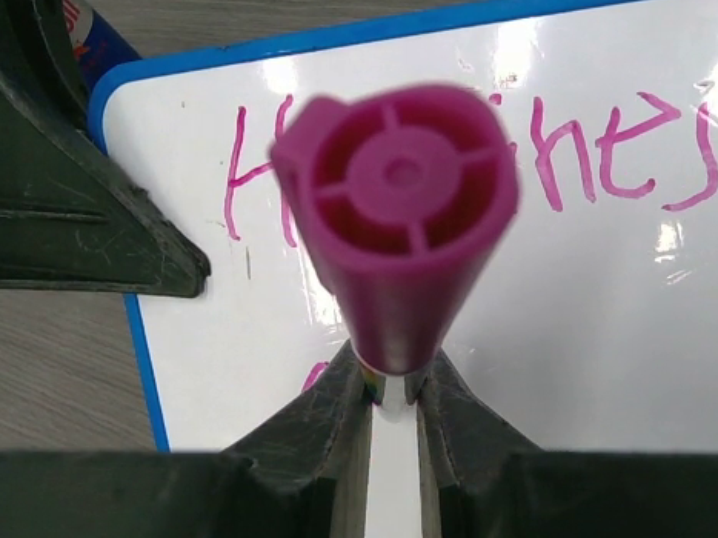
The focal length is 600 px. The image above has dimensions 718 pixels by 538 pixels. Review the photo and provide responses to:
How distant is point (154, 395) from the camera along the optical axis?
230mm

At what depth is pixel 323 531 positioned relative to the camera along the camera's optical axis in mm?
60

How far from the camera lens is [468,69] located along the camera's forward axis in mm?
157

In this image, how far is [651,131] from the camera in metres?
0.144

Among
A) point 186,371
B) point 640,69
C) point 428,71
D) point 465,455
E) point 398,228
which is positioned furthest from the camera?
point 186,371

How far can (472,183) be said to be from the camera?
0.176 ft

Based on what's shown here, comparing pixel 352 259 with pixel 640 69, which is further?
pixel 640 69

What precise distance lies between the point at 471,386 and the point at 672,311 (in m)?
0.061

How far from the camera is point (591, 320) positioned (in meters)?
0.160

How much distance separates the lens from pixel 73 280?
8.02 inches

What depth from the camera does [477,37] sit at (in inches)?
6.09

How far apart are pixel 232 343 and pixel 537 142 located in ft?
0.396

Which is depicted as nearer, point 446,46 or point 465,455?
point 465,455

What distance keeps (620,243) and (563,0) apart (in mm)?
62

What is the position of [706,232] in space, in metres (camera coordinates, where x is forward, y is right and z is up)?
(0.144, 0.087, 0.009)

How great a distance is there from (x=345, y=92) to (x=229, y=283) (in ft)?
0.244

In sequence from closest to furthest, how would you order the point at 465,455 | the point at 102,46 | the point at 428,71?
the point at 465,455
the point at 428,71
the point at 102,46

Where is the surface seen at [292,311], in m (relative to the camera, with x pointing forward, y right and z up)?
(0.197, -0.021, -0.014)

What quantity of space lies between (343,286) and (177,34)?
417 mm

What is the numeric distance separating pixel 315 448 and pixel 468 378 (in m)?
0.103

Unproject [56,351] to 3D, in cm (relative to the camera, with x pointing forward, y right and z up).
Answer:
(36.0, -17.5, -4.8)

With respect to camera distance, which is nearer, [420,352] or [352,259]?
[352,259]

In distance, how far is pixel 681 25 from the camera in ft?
0.445
